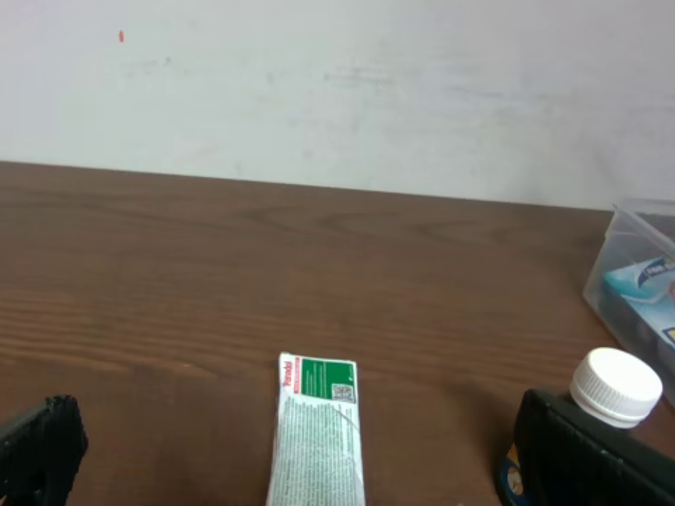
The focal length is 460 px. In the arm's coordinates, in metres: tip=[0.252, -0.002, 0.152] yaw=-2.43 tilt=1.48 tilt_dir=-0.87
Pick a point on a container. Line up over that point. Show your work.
Container: pixel (658, 294)
Spot straight below the gripper: below the picture
Offset right in the picture: about 0.296 m
Offset up in the picture: about 0.219 m
Picture right, in the arm's axes = (cos(yaw), sin(yaw)) = (cos(-2.43), sin(-2.43)) = (-0.757, -0.653)
Picture up, in the arm's axes = (-sin(yaw), cos(yaw)) = (0.653, -0.757)
Move = offset right * picture right + offset up * picture up = 0.296 * (-0.757, -0.653) + 0.219 * (0.653, -0.757) = (-0.081, -0.359) m
New position = tip + move = (0.252, -0.002) + (-0.081, -0.359) = (0.171, -0.361) m
Length of the move = sqrt((-0.081)^2 + (-0.359)^2) = 0.368 m
Lined up to begin with (within 0.02 m)? 0.368 >= 0.02, so no
